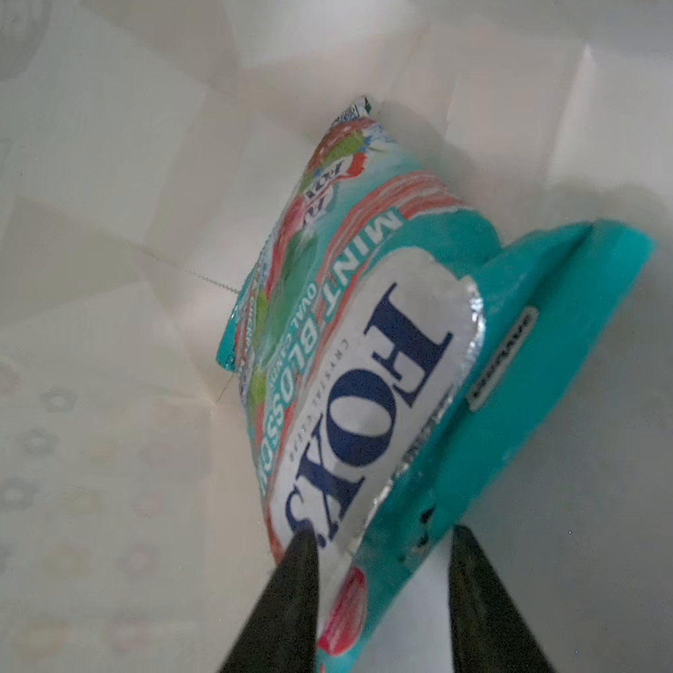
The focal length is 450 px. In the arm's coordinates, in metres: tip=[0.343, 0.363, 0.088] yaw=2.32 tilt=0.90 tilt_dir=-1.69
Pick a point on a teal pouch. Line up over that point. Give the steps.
Teal pouch: pixel (389, 373)
Spot straight below the gripper: (375, 548)
Gap right in the image: about 0.006 m
Gap up in the image: about 0.034 m
Image right, in the arm's axes = (cos(yaw), sin(yaw)) = (cos(2.32), sin(2.32)) = (-0.681, 0.732)
Image up, in the arm's axes = (-sin(yaw), cos(yaw)) = (-0.732, -0.681)
Move = gap right * image right + gap up * image up = 0.006 * (-0.681, 0.732) + 0.034 * (-0.732, -0.681) = (-0.029, -0.019) m
Target = tip + move = (0.343, 0.363) + (-0.029, -0.019) = (0.314, 0.344) m
Distance to move = sqrt((-0.029)^2 + (-0.019)^2) = 0.035 m
Already lined up (within 0.02 m)? 0.035 >= 0.02, so no
